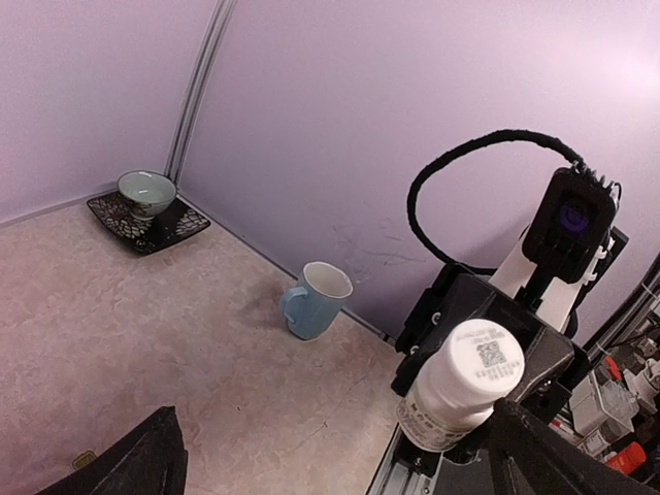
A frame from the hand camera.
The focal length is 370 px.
To get the white pill bottle at pixel (x=477, y=366) sliding away from the pale blue ceramic mug, which side of it do I hit, left or right, camera view?
1) left 2) right
1
Would it be correct to say the pale blue ceramic mug sits farther from the lens than the white pill bottle at pixel (x=477, y=366)?
1) yes 2) no
1
Making a two-panel strip of the pale blue ceramic mug and the white pill bottle at pixel (x=477, y=366) arranged as they are in the photo, which panel goes on the left, the pale blue ceramic mug or the white pill bottle at pixel (x=477, y=366)?
1) the pale blue ceramic mug 2) the white pill bottle
1
If this photo were converted to a disparity image with closer points shown lighter, which would be darker, the pale blue ceramic mug or the white pill bottle at pixel (x=477, y=366)?
1) the white pill bottle 2) the pale blue ceramic mug
2
